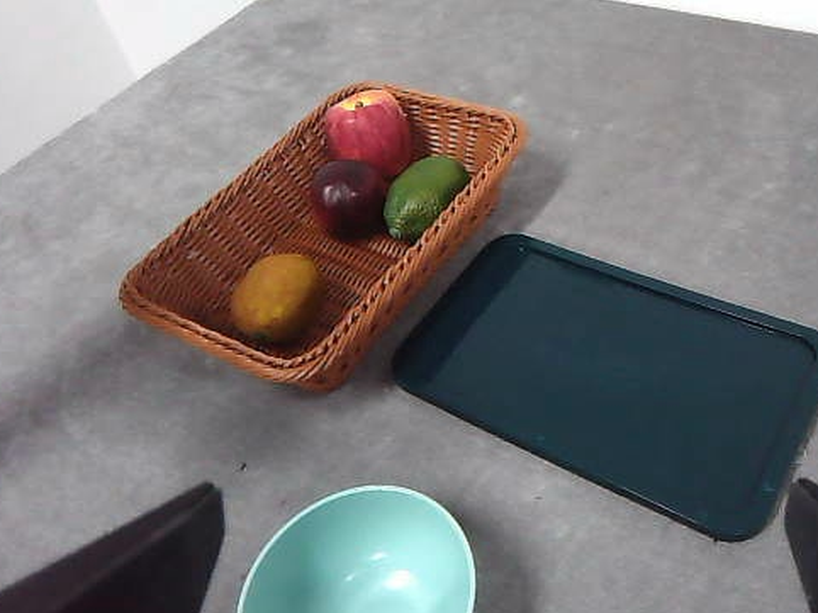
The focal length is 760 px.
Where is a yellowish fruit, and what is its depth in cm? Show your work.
Position in the image: (277, 298)
Edges: (231, 298), (323, 298)
Span in the image = 323 - 231 = 92 px
Physical span ~ 6.4 cm
Depth = focal length * physical span / span in the image = 760 * 6.4 / 92 = 52.9 cm
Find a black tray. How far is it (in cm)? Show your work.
Position in the image: (620, 379)
Edges: (450, 287), (802, 452)
Span in the image = sqrt((802 - 450)**2 + (452 - 287)**2) = 389 px
Physical span ~ 27.1 cm
Depth = focal length * physical span / span in the image = 760 * 27.1 / 389 = 52.9 cm
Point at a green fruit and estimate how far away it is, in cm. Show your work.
Position in the image: (425, 192)
Edges: (387, 230), (452, 158)
Span in the image = sqrt((452 - 387)**2 + (230 - 158)**2) = 97 px
Physical span ~ 7.5 cm
Depth = focal length * physical span / span in the image = 760 * 7.5 / 97 = 58.8 cm
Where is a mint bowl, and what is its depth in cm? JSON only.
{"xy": [357, 603], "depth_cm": 42.6}
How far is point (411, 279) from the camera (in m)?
0.554
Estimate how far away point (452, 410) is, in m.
0.508
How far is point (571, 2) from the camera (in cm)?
84.6
